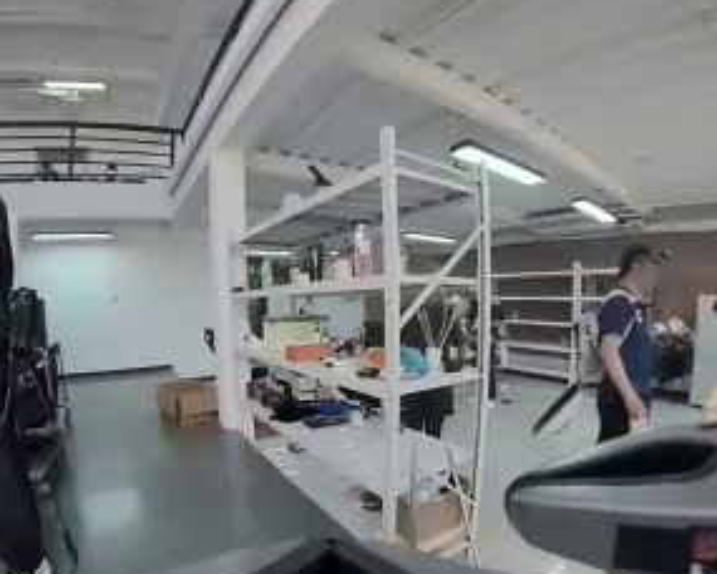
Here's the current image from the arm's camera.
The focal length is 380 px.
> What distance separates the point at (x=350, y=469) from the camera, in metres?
About 1.567 m
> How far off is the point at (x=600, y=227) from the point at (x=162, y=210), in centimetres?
About 605.6 cm
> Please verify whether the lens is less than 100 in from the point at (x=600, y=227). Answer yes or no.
No
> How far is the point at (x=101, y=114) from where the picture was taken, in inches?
About 237.9 in
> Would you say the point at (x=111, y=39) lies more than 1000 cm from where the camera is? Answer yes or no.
No
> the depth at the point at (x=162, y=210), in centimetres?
About 443.6 cm
